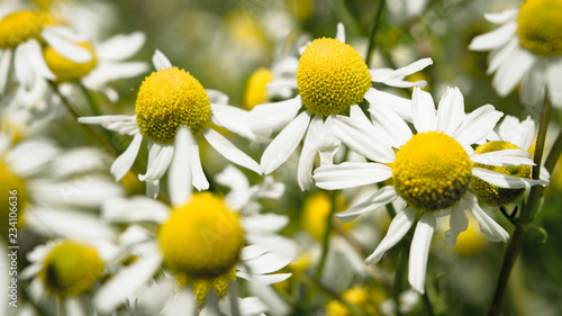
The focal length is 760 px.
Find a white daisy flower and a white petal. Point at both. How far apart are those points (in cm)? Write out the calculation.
White daisy flower: at (424, 171), depth ~ 8.1 cm
White petal: at (420, 252), depth ~ 8.0 cm
Difference across the image ~ 0.9 cm
Depth difference = 8.1 - 8.0 = 0.1 cm
Distance = sqrt(difference across the image**2 + depth difference**2) = sqrt(0.9**2 + 0.1**2) = 0.9 cm
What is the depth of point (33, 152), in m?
0.10
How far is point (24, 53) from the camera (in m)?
0.12
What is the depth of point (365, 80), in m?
0.09
